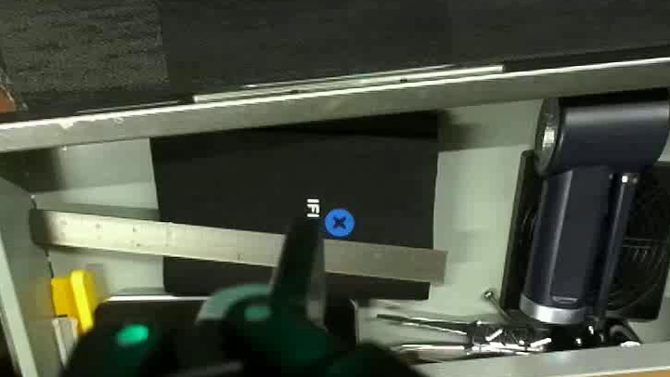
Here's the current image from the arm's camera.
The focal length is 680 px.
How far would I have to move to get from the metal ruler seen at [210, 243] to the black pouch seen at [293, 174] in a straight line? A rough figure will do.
79 mm
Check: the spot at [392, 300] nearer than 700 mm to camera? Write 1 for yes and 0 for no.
1
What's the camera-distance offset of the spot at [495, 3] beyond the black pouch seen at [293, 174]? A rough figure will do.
834 mm
